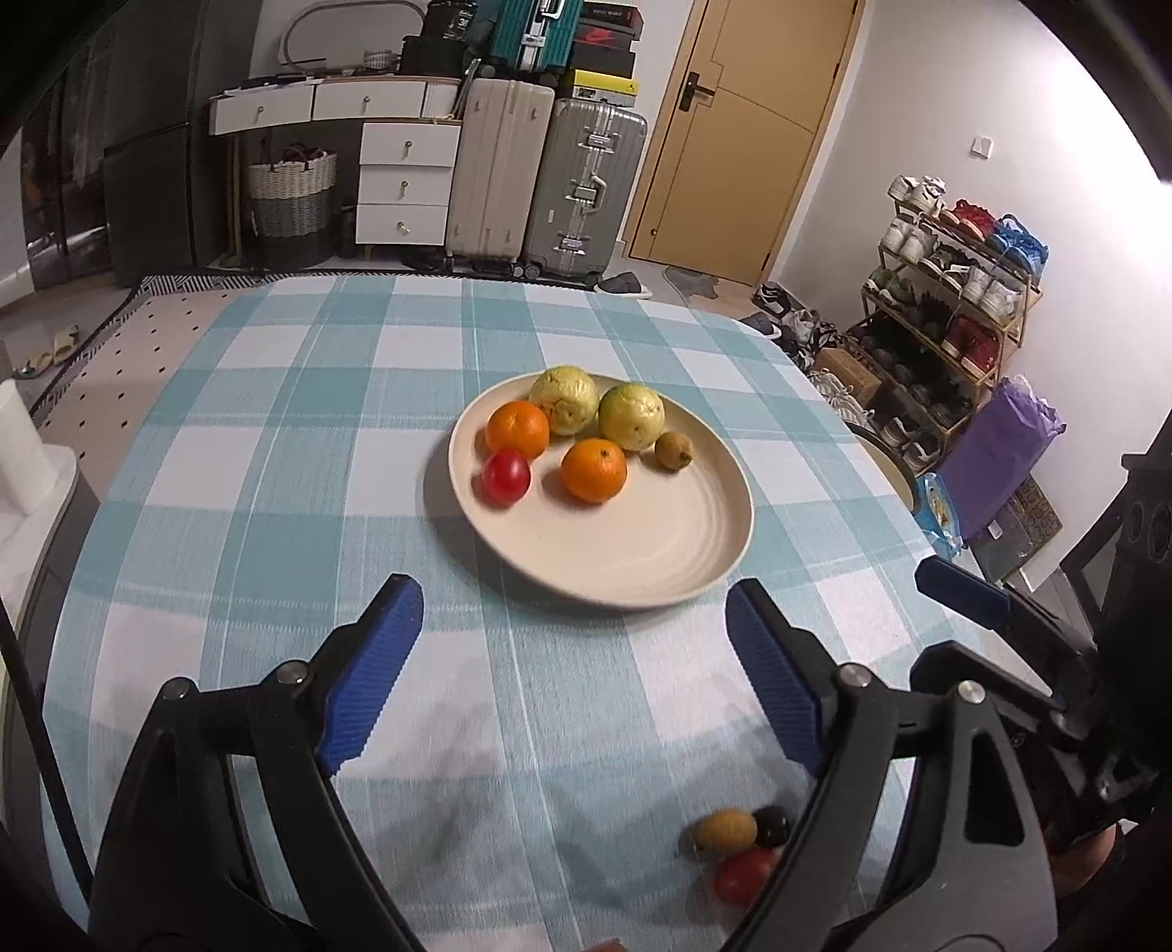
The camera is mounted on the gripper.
Query: right or left: where does the red tomato at (506, 471) have to go to get to the dark fruit at (770, 818)?
Result: Right.
Query: If the robot picked up the dark fruit at (770, 818) and carried it to the cream plate at (673, 533), would that object end up farther from the camera or closer to it than where it started?
Result: Farther.
Query: With respect to the dark fruit at (770, 818), where is the small brown fruit at (673, 447) in depth from the camera: closer or farther?
Result: Farther.
Query: Would a robot that picked up the dark fruit at (770, 818) and carried it to the red tomato at (506, 471) need to move it farther from the camera or closer to the camera?
Result: Farther.
Query: Is the red tomato at (506, 471) too wide for the fingers, given they open to 0.02 meters?
Result: Yep.
Query: To get to the cream plate at (673, 533), what vertical direction in the photo does the dark fruit at (770, 818) need to move in?
Result: Up.
